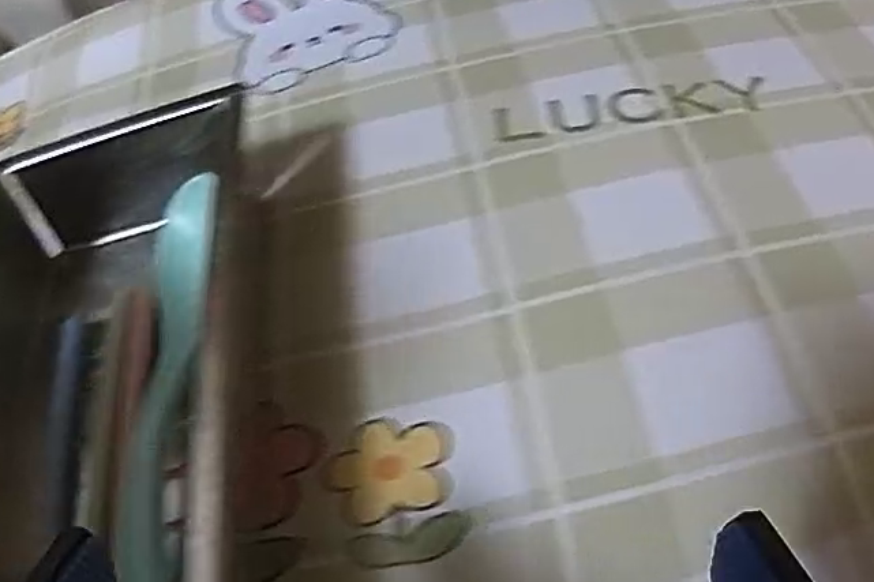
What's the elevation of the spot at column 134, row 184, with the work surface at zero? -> 1.9 cm.
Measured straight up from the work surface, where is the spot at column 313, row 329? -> 0.0 cm.
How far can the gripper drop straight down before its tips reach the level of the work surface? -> 5.0 cm.
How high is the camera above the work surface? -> 16.8 cm.
